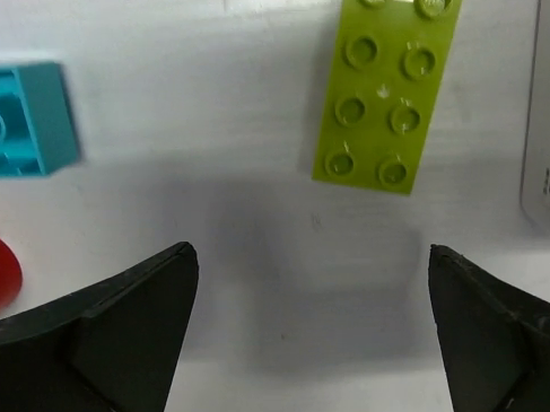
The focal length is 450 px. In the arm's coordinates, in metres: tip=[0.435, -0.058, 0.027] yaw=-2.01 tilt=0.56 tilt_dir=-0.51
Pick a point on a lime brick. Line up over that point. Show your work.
Lime brick: pixel (391, 72)
Where the gripper would land: (310, 238)
Error right in the image ≈ 0.022 m
Error up in the image ≈ 0.059 m
Image right, in the arm's axes = (cos(yaw), sin(yaw)) = (cos(-2.01), sin(-2.01)) = (-0.425, -0.905)
Image up, in the arm's axes = (-sin(yaw), cos(yaw)) = (0.905, -0.425)
Move = error right * image right + error up * image up = 0.022 * (-0.425, -0.905) + 0.059 * (0.905, -0.425) = (0.044, -0.045) m
New position = tip + move = (0.435, -0.058) + (0.044, -0.045) = (0.479, -0.103) m
Length of the move = sqrt(0.044^2 + (-0.045)^2) = 0.063 m
Lined up to begin with (within 0.02 m)? 0.063 >= 0.02, so no
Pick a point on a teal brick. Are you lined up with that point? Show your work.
Teal brick: pixel (20, 121)
Where the gripper would land: (310, 238)
Error right in the image ≈ -0.086 m
Error up in the image ≈ 0.046 m
Image right, in the arm's axes = (cos(yaw), sin(yaw)) = (cos(-2.01), sin(-2.01)) = (-0.425, -0.905)
Image up, in the arm's axes = (-sin(yaw), cos(yaw)) = (0.905, -0.425)
Move = error right * image right + error up * image up = -0.086 * (-0.425, -0.905) + 0.046 * (0.905, -0.425) = (0.078, 0.058) m
New position = tip + move = (0.435, -0.058) + (0.078, 0.058) = (0.513, 0.000) m
Length of the move = sqrt(0.078^2 + 0.058^2) = 0.097 m
Lined up (within 0.02 m)? 0.097 >= 0.02, so no
